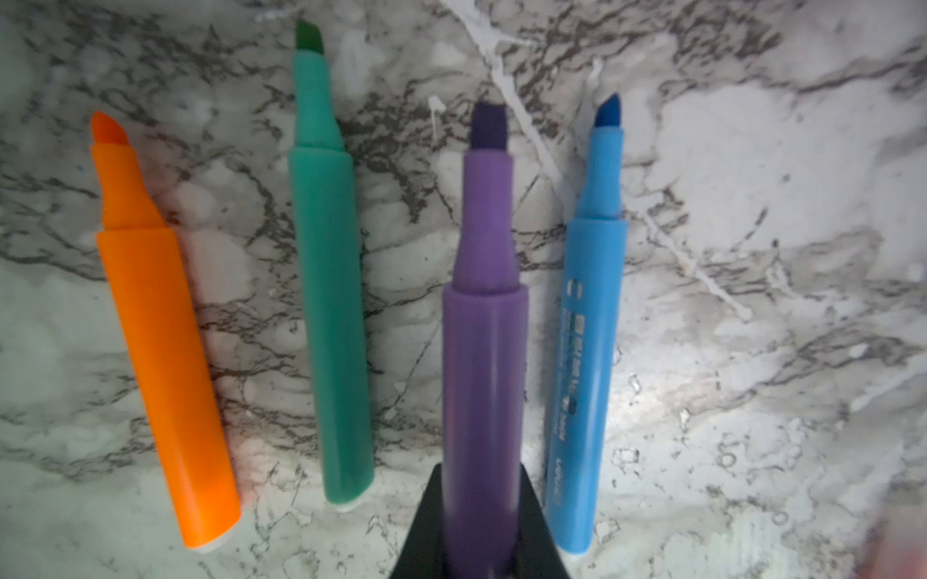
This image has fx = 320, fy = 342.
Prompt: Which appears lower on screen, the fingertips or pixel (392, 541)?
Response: pixel (392, 541)

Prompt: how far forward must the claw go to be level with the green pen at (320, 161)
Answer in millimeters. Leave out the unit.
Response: 20

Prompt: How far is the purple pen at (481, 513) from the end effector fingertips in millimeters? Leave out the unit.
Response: 41

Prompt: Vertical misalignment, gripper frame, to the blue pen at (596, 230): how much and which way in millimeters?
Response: up by 66

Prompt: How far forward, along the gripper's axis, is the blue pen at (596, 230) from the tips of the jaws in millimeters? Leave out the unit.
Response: 13

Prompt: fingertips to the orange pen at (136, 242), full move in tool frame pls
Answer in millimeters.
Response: left by 88, up by 62, forward by 18

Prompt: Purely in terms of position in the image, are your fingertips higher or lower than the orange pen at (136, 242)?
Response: lower

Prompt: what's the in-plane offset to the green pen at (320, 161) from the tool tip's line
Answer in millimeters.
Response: left by 37, up by 80

